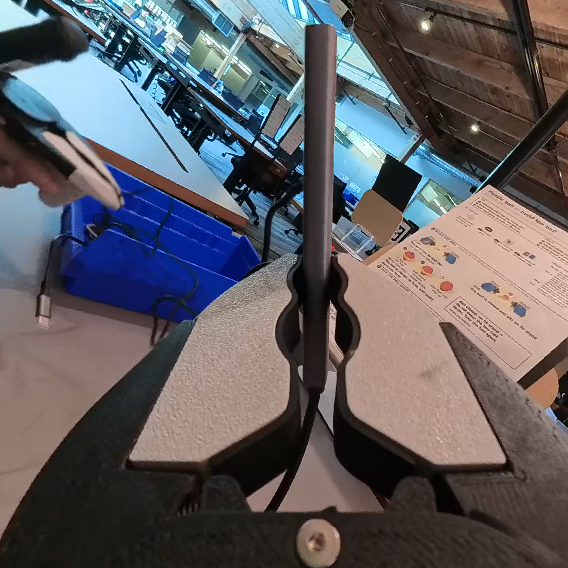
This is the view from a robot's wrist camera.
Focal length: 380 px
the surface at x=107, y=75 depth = 1567mm
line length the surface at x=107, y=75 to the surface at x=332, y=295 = 1812mm
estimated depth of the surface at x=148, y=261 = 469mm
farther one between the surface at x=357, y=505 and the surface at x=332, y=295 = the surface at x=357, y=505
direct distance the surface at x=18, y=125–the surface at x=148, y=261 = 176mm
